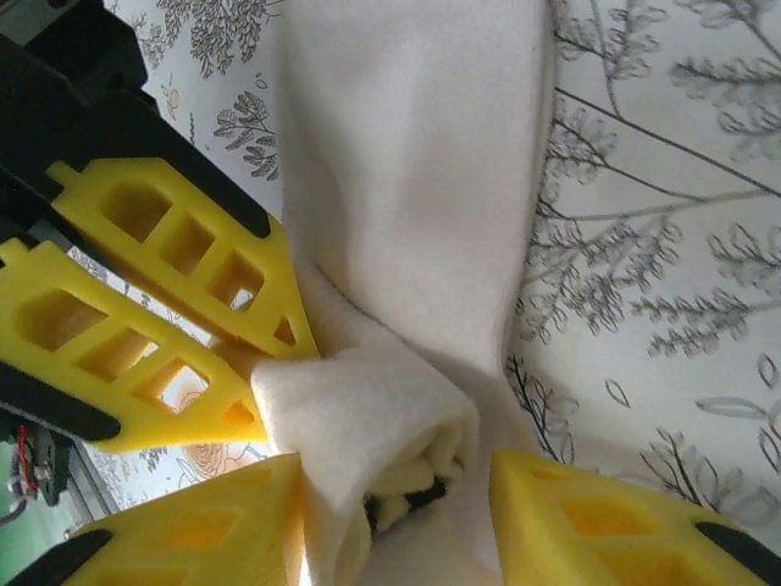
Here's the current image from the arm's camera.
in-plane offset from the gripper axis to the white sock located at (x=415, y=147) = 0 centimetres to the right, then 6 centimetres up
the white sock located at (x=415, y=147) range from camera = 11 centimetres
